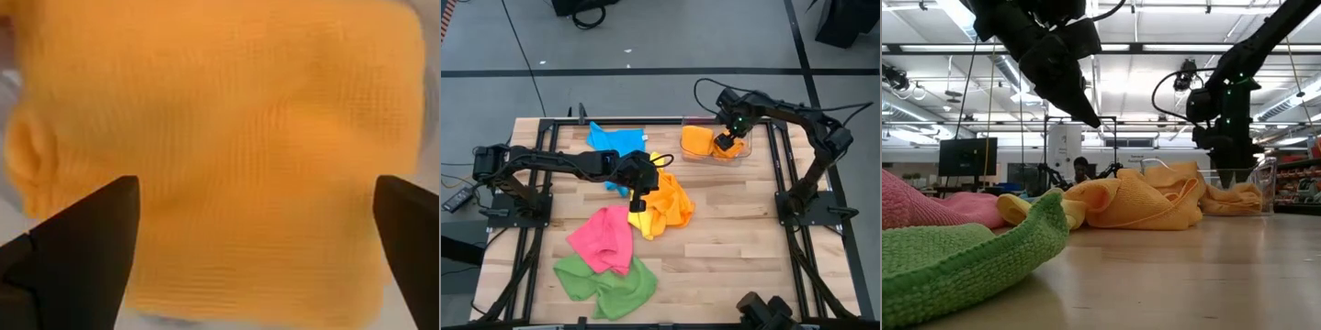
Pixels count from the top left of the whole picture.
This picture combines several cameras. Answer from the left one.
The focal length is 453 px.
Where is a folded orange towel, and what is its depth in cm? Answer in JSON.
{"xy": [225, 142], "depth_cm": 12.7}
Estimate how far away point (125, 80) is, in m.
0.12
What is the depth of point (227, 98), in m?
0.12
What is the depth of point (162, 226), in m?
0.13
